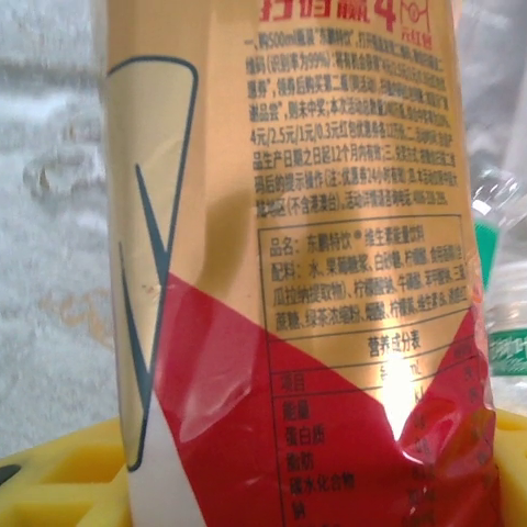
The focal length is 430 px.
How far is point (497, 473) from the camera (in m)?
0.06
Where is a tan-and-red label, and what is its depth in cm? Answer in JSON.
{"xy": [300, 275], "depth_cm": 6.0}
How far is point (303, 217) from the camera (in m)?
0.06
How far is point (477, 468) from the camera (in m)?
0.06
